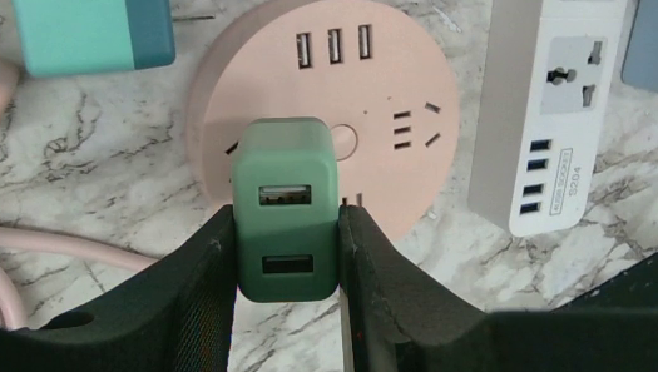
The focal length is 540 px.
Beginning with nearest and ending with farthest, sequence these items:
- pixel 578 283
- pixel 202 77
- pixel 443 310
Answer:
1. pixel 443 310
2. pixel 202 77
3. pixel 578 283

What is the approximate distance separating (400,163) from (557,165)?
3.36 inches

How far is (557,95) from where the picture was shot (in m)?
0.241

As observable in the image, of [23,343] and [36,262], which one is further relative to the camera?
[36,262]

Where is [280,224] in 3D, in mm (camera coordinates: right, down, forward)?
(-12, 9, 131)

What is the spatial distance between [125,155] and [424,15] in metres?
0.138

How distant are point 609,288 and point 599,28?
0.638ft

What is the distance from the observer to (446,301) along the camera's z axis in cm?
8.5

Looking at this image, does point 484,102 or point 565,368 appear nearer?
point 565,368

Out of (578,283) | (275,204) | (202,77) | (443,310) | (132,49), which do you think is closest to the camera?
(443,310)

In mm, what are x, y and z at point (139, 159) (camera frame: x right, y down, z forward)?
(-73, -10, 208)

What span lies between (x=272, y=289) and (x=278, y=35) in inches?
3.55

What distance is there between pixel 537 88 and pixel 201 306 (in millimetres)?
191

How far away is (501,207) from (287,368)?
13.1cm

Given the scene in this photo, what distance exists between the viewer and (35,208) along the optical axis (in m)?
0.199

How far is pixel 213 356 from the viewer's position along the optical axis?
0.353 ft

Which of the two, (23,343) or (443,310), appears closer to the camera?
(23,343)

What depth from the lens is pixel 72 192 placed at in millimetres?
202

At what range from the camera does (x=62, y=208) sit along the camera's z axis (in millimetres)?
203

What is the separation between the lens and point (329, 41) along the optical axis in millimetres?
191

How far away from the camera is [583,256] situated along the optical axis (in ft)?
1.104

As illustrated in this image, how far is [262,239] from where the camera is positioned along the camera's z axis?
0.432 ft

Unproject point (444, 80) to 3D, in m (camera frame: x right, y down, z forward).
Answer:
(0.046, -0.042, 0.216)
